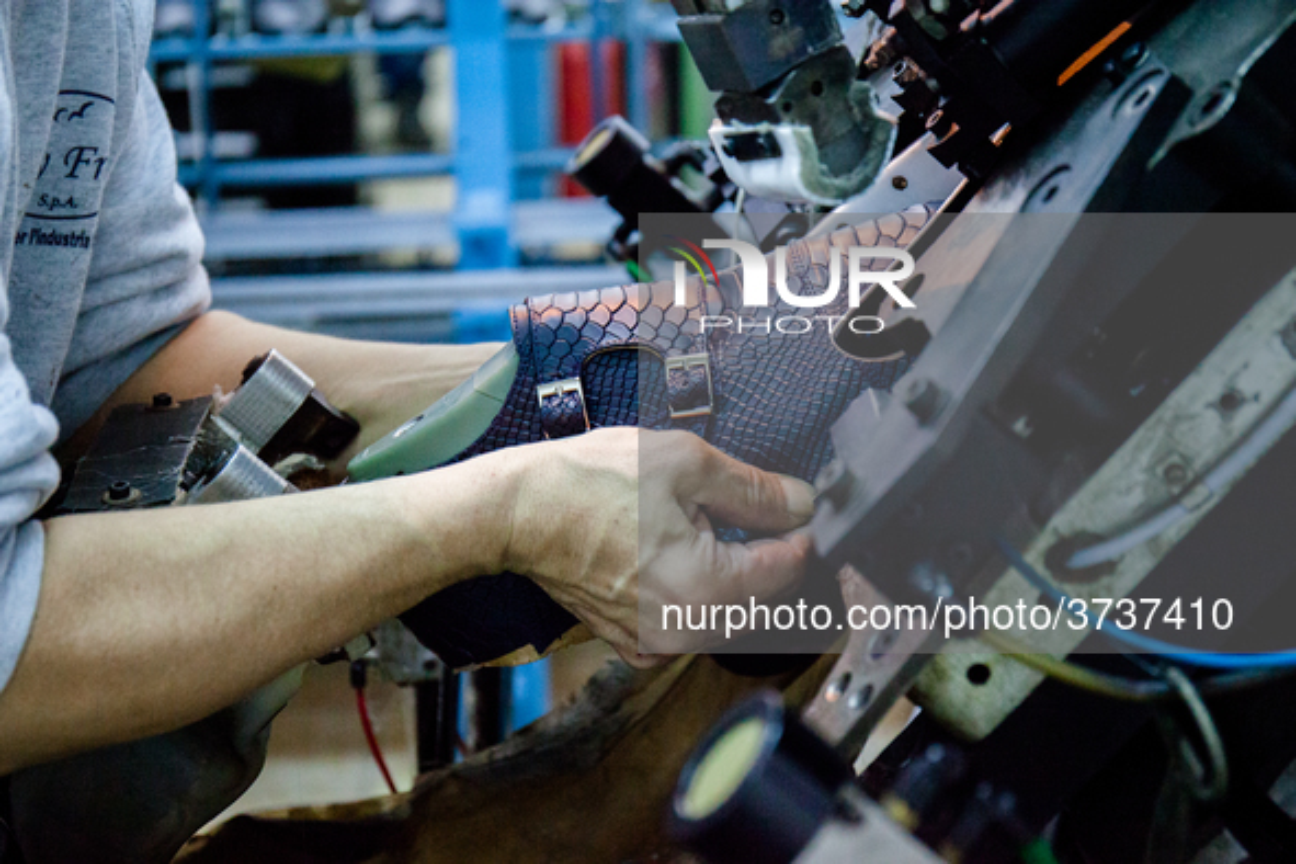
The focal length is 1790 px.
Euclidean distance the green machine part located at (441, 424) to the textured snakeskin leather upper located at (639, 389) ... 8.4 centimetres
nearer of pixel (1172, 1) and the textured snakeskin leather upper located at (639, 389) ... pixel (1172, 1)
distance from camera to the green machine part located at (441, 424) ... 73.7 centimetres
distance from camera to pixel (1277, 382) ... 56.9 centimetres
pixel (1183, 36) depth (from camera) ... 59.6 centimetres
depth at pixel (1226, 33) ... 58.4 centimetres
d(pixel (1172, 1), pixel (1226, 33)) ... 3.2 centimetres
